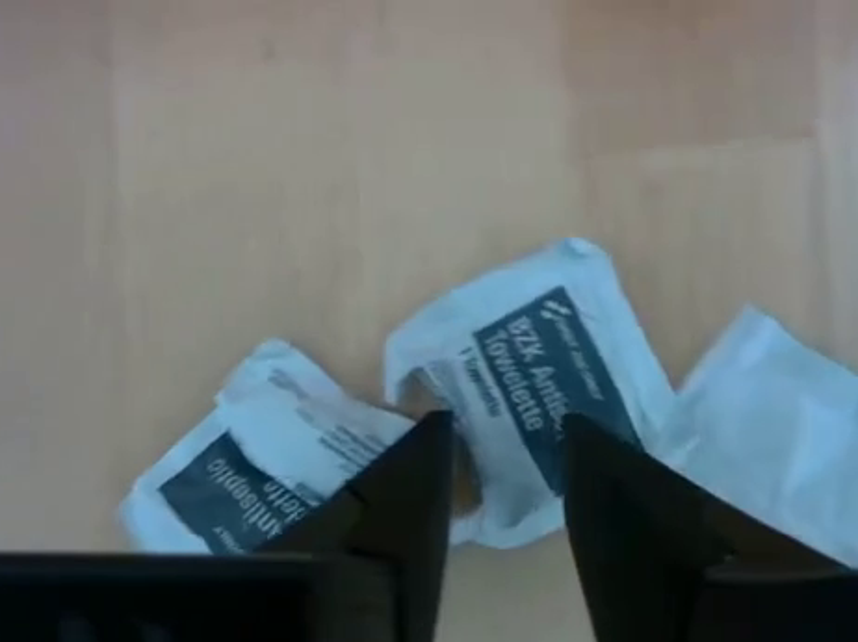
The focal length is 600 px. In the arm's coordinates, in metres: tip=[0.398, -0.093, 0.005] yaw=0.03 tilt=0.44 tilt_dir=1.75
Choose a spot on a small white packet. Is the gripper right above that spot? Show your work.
Small white packet: at (526, 349)
Going straight down, the gripper lands at: (506, 442)
Gap right in the picture: about 0.005 m
Gap up in the picture: about 0.018 m
Picture right, in the arm's axes = (cos(yaw), sin(yaw)) = (cos(0.03), sin(0.03)) = (1.000, 0.030)
Picture up, in the arm's axes = (-sin(yaw), cos(yaw)) = (-0.030, 1.000)
Move = gap right * picture right + gap up * picture up = 0.005 * (1.000, 0.030) + 0.018 * (-0.030, 1.000) = (0.004, 0.018) m
Goal = tip + move = (0.398, -0.093) + (0.004, 0.018) = (0.402, -0.075) m
Length of the move = sqrt(0.004^2 + 0.018^2) = 0.018 m
Lined up (within 0.02 m)? 0.018 < 0.02, so yes
